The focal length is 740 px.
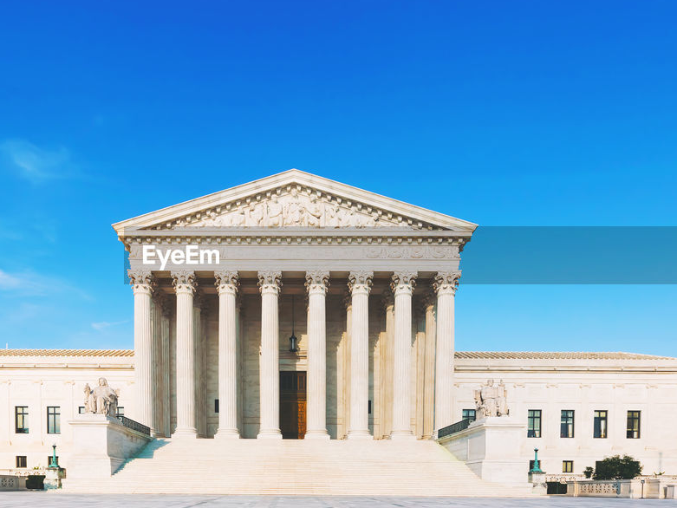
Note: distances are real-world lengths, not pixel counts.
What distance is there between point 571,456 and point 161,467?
3209cm

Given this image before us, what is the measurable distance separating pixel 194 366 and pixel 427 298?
614 inches

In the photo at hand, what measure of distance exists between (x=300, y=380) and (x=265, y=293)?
33.6 ft

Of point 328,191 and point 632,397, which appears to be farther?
point 632,397

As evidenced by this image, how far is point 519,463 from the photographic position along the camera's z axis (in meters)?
34.3

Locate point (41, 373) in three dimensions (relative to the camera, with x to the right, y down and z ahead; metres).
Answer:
(-21.64, 8.68, 52.46)

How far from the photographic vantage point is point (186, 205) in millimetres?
43751

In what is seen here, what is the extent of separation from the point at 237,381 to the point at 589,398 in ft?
84.4

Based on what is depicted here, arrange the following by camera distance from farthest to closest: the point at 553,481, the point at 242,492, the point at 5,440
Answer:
the point at 5,440, the point at 553,481, the point at 242,492

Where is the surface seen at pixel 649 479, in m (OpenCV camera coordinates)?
(14.99, 10.92, 36.77)

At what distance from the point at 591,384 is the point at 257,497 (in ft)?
113

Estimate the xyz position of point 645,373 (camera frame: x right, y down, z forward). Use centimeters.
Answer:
(2227, 869, 5538)

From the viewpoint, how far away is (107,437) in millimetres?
33607

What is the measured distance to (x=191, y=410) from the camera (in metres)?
43.1

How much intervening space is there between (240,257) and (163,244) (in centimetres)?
477

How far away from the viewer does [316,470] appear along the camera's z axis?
3521 centimetres

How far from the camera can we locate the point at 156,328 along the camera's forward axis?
46.7 metres

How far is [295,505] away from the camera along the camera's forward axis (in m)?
23.1

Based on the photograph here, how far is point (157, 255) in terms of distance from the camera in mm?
44216

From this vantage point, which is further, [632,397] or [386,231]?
[632,397]

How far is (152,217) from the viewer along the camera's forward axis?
43.6m

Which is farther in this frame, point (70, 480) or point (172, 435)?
point (172, 435)

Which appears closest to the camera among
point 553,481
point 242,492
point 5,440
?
point 242,492
